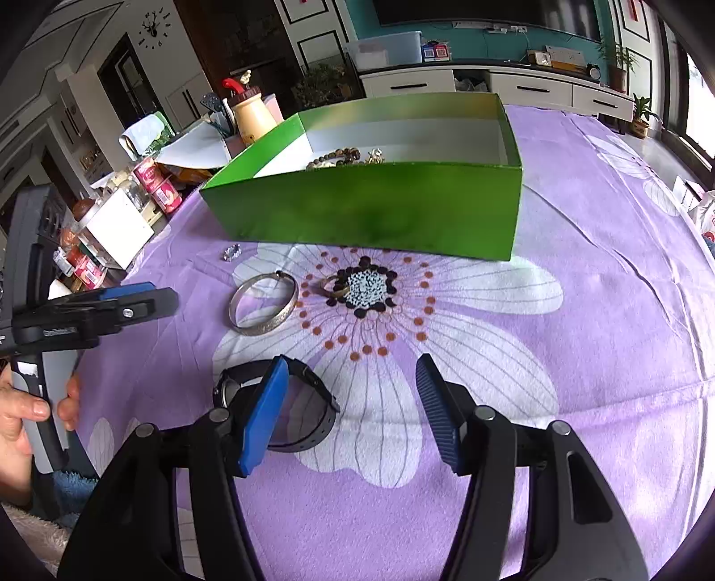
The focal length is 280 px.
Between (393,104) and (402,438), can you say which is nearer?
(402,438)

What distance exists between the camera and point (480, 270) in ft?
0.572

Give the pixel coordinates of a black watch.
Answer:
[286,402]

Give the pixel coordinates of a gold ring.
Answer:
(335, 286)

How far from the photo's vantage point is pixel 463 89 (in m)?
1.327

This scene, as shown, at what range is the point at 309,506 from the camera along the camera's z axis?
10.9 cm

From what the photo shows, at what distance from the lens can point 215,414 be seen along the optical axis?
0.074 metres

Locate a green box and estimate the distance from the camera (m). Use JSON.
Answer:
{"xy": [371, 219], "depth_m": 0.189}

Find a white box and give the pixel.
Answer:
(119, 228)

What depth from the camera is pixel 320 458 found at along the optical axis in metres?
0.126

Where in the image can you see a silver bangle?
[264,304]

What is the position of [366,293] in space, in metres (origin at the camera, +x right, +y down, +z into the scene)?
(0.009, 0.002, 0.189)

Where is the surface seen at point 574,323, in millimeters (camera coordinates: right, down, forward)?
(136, 20, 129)

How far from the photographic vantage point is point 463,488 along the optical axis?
9.8cm

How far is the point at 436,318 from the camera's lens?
0.162 m

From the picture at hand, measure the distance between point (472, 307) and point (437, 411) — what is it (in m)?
0.091

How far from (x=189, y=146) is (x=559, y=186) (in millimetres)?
631

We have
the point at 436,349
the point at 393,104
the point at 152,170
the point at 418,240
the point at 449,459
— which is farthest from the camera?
the point at 152,170

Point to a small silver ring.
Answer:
(231, 253)

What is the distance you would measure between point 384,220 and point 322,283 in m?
0.065

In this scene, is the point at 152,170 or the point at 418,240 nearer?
the point at 418,240

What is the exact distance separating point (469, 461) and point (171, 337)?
0.845 ft

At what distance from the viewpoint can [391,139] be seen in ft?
1.056
